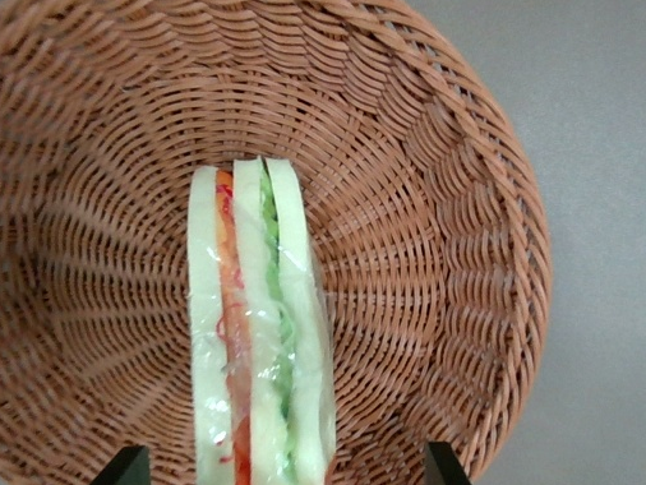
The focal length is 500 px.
[request] From the tips of the fingers, how far forward along the approach axis is the basket seen at [452, 235], in cm?
[reply] 9
[request] Estimate the left/right move needed to align the gripper with the sandwich seen at [258, 364]. (Unit: cm) Positive means right.
[reply] -2
[request] Where is the basket seen at [452, 235] left-right relative to the gripper fingers, and how far, in cm? Count right as positive.
[reply] +6
[request] Measure how far the basket seen at [452, 235] sits above or below the gripper's centerline in the wrist view. (Unit: cm) Count up as positive.
[reply] +7
